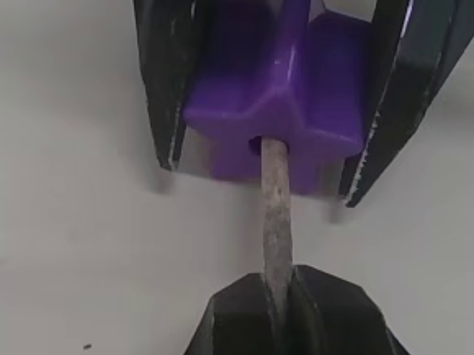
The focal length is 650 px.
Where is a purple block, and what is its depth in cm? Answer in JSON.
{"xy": [281, 69], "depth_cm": 10.3}
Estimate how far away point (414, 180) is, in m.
0.128
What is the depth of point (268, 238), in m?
0.105
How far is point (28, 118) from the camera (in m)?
0.129
